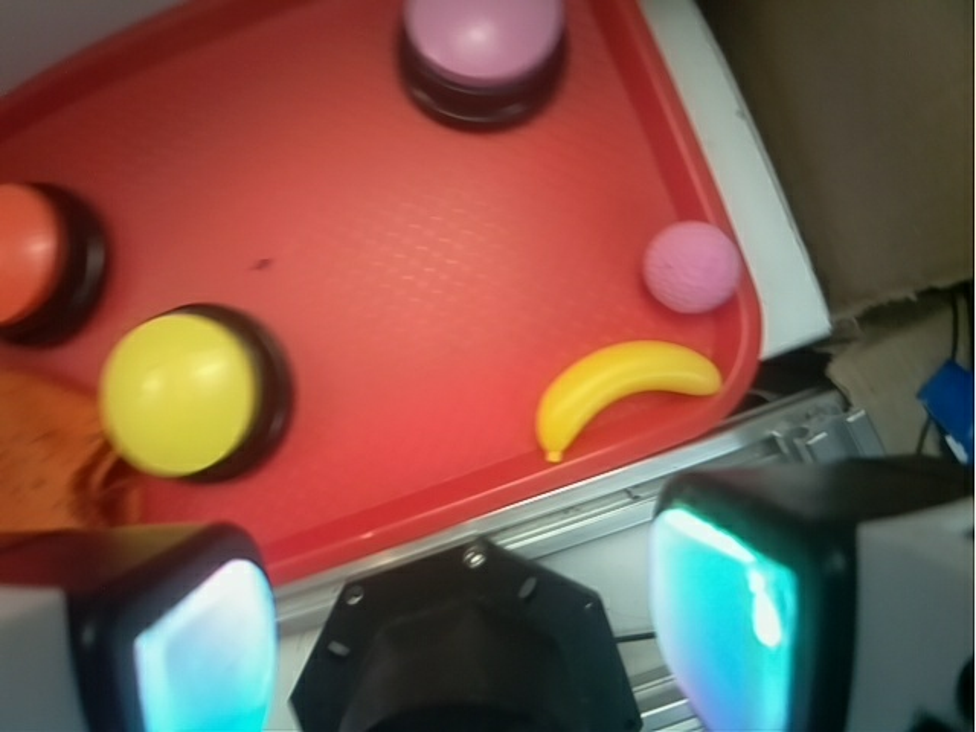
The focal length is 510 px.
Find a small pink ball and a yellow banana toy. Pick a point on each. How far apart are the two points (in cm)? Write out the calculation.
Small pink ball: at (690, 267), depth ≈ 21.8 cm
Yellow banana toy: at (624, 391), depth ≈ 22.8 cm
Gap across the image ≈ 6.1 cm
Depth gap = 22.8 − 21.8 = 1.0 cm
Total distance = √(gap across the image² + depth gap²) = √(6.1² + 1.0²) = 6.2 cm
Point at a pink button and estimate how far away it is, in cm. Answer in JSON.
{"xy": [484, 51], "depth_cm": 21.8}
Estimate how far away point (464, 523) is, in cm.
23.8
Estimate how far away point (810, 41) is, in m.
0.215
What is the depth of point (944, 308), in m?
0.230
